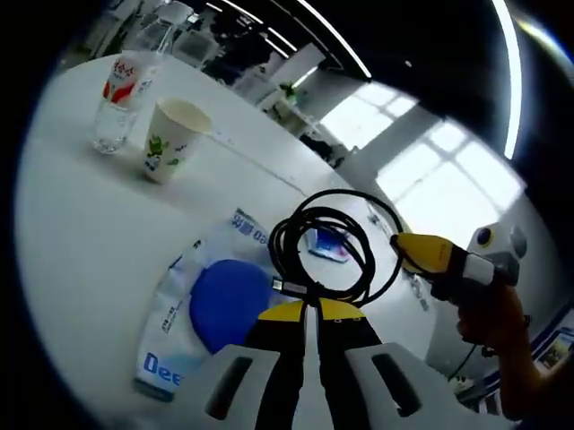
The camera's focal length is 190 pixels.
<question>How far away does the wipes pack at <202, 309> sit from the point where this was shot?</question>
<answer>It's 121 mm away.</answer>
<question>How much farther away does the surface at <378, 223> sit than the surface at <268, 286>?</question>
<answer>by 1038 mm</answer>
<question>the surface at <222, 338> or the surface at <271, 66> nearer to camera</question>
<answer>The surface at <222, 338>.</answer>
<question>Find the distance between the surface at <351, 180> and the camera.</question>
<answer>1579 mm or so.</answer>
